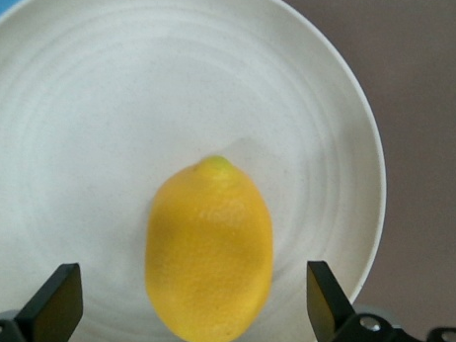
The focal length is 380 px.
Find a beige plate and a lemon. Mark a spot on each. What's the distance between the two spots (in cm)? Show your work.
Beige plate: pixel (79, 118), depth ≈ 19.4 cm
Lemon: pixel (208, 250), depth ≈ 16.1 cm
Difference across the image ≈ 8.8 cm
Depth difference = 19.4 - 16.1 = 3.3 cm
Total distance = √(difference across the image² + depth difference²) = √(8.8² + 3.3²) = 9.4 cm
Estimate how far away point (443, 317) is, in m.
0.231
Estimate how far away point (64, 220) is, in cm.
20.1
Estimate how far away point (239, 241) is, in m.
0.163
